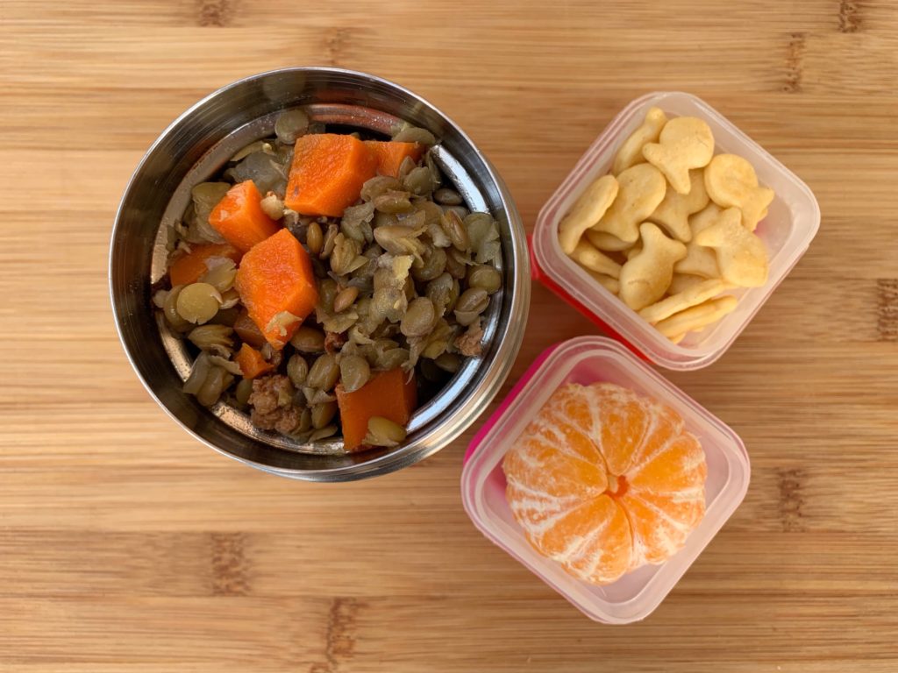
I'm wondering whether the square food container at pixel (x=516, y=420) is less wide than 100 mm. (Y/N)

Y

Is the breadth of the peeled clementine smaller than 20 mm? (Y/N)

N

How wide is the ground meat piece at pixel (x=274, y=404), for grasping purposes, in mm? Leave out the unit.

13

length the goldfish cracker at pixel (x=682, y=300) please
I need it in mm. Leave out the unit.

21

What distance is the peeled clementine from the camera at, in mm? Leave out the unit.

212

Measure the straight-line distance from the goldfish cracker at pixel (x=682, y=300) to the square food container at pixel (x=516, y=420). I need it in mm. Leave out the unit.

50

